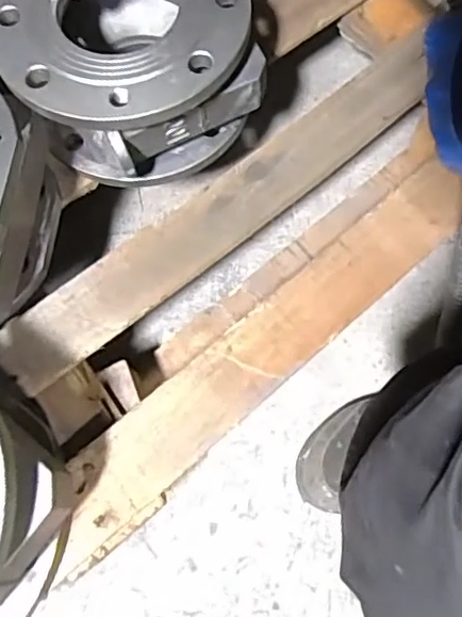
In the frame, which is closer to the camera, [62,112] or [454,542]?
[454,542]

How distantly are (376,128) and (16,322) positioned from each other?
1.242ft

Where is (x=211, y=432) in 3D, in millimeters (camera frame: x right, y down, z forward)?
(-15, 94, 497)

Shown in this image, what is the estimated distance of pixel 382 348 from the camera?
0.641 meters

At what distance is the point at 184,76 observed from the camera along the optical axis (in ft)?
1.509

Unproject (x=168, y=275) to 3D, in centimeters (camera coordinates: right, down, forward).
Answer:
(-5.5, -3.0, 54.6)

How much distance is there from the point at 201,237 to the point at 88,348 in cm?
13.7

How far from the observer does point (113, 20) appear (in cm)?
57.8

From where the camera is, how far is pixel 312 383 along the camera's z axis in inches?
25.04

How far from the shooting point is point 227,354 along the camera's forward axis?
1.681 feet

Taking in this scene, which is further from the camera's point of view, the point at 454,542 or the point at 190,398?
the point at 190,398

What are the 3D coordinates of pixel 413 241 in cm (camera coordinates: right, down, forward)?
(16.3, -6.0, 53.5)

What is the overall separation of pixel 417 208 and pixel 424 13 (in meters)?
0.269

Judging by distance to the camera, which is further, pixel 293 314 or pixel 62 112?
pixel 293 314

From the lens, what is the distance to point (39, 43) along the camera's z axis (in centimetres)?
47.0

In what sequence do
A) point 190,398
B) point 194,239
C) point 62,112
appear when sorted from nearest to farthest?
point 62,112
point 190,398
point 194,239

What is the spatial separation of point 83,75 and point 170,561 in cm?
43.2

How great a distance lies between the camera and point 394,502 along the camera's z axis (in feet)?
0.689

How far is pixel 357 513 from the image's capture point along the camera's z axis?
9.40 inches

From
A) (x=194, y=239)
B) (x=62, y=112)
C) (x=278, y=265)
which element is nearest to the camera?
(x=62, y=112)

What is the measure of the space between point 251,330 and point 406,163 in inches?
12.02

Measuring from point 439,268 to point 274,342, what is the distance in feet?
0.816

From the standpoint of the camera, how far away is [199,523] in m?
0.602
